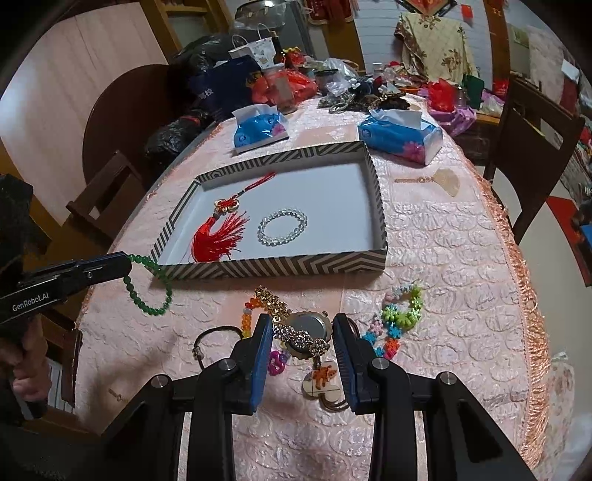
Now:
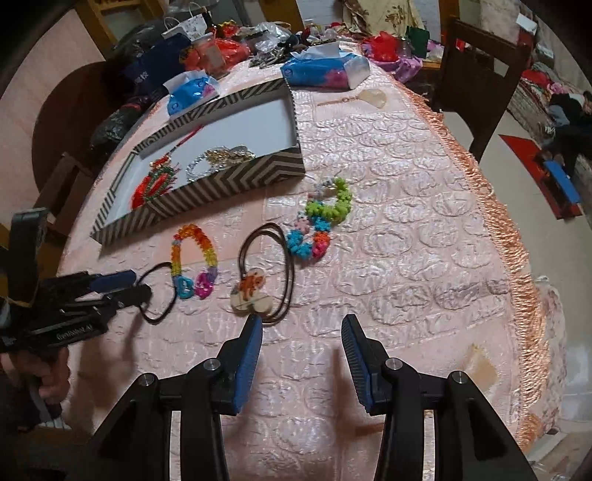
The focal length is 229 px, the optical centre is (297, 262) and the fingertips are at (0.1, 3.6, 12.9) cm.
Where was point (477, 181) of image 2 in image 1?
[526, 295]
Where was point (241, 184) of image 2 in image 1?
[322, 269]
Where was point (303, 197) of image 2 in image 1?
[379, 295]
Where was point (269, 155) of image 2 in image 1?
[357, 253]
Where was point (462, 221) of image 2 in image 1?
[506, 335]
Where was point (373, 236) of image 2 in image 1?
[434, 347]
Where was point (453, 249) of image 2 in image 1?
[492, 363]
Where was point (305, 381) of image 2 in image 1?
[355, 457]
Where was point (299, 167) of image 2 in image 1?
[380, 264]
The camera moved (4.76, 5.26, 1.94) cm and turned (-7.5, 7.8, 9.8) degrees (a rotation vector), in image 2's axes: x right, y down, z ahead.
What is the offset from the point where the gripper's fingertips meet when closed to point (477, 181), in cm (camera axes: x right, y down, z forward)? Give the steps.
Match in image 1: (526, 295)
Lens distortion: too large to triangulate
Estimated depth ≈ 16.4 cm
Right of the camera ≈ 18.0 cm
Down from the camera ≈ -8.1 cm
From the fingertips = (right, down, depth) − fingertips = (18.0, -8.1, 16.4) − (0.1, 3.6, 12.9) = (17.9, -11.7, 3.5) cm
Between the fingers? no
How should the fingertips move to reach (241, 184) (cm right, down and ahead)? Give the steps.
Match in image 1: (322, 269)
Lens distortion: too large to triangulate
Estimated depth ≈ 21.3 cm
Right of the camera ≈ -5.6 cm
Down from the camera ≈ -7.7 cm
From the fingertips = (right, down, depth) − fingertips = (-5.6, -7.7, 21.3) − (0.1, 3.6, 12.9) = (-5.7, -11.3, 8.4) cm
Between the fingers? no
